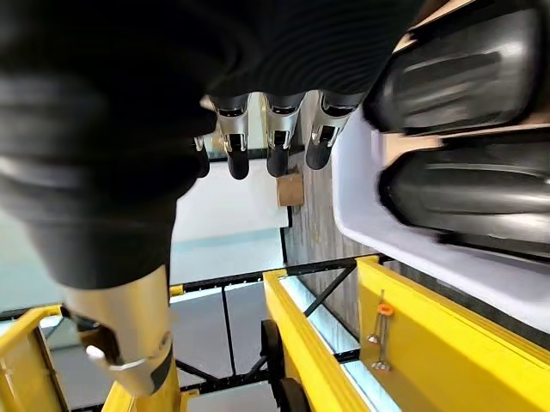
the depth at the surface at (x=410, y=24)?
Answer:
6.9 centimetres
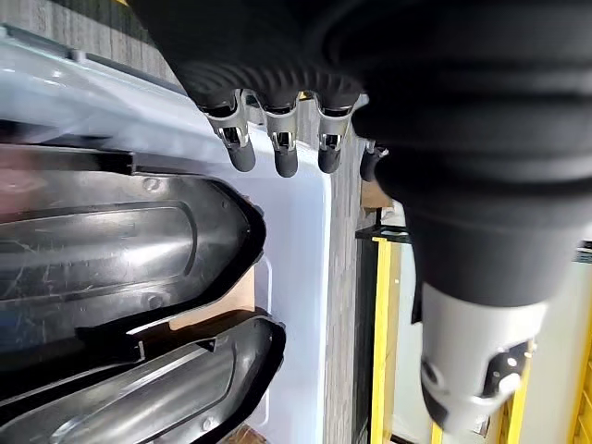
the depth at the surface at (x=493, y=88)?
Answer:
4.4 centimetres
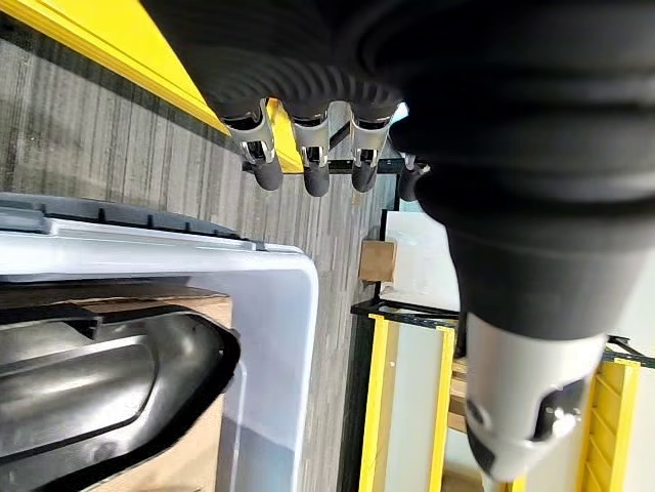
the depth at the surface at (x=123, y=425)?
Answer:
26.3 centimetres
